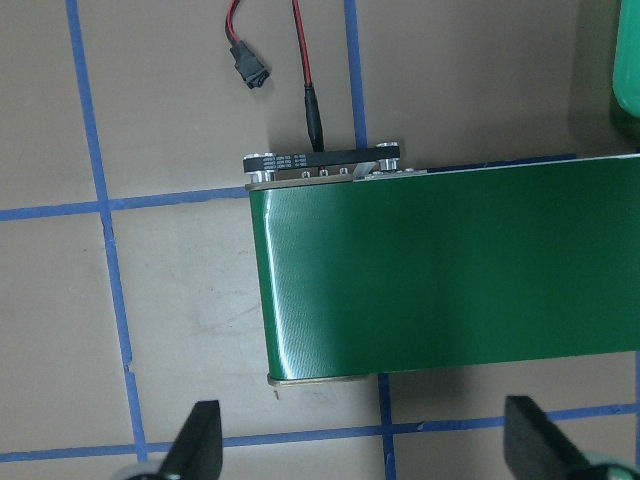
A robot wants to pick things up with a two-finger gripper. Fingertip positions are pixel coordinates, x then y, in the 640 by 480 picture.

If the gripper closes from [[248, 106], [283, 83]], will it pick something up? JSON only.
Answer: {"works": false, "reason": "misses"}

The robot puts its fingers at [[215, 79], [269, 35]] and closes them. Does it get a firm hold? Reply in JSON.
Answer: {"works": true}

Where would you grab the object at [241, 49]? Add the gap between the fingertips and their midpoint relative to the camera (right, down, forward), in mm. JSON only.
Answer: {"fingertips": [[228, 80], [266, 49]], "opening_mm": 42, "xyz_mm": [-65, -152, 399]}

